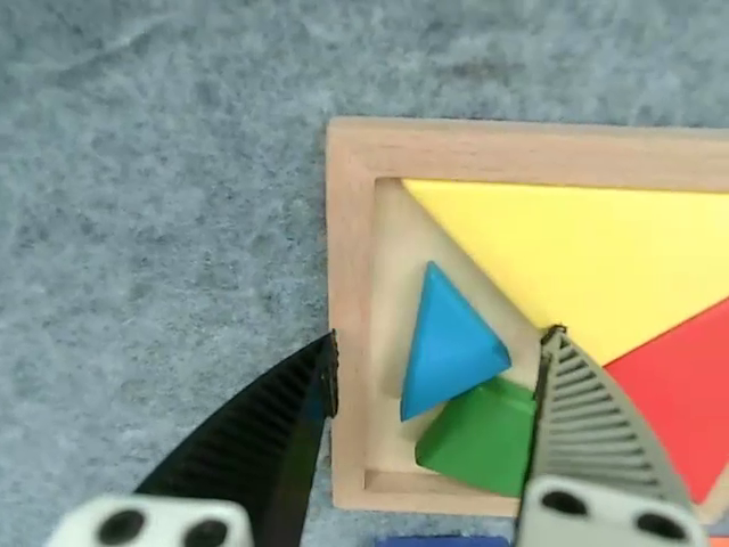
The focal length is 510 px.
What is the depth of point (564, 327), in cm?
11.9
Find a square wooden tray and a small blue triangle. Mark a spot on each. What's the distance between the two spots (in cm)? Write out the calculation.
Square wooden tray: pixel (383, 238), depth ≈ 11.7 cm
Small blue triangle: pixel (457, 352), depth ≈ 12.5 cm
Offset across the image ≈ 3.3 cm
Depth offset = 12.5 − 11.7 = 0.8 cm
Straight-line distance = √(offset across the image² + depth offset²) = √(3.3² + 0.8²) = 3.4 cm
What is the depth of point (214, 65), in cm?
10.1
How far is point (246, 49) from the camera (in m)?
0.099
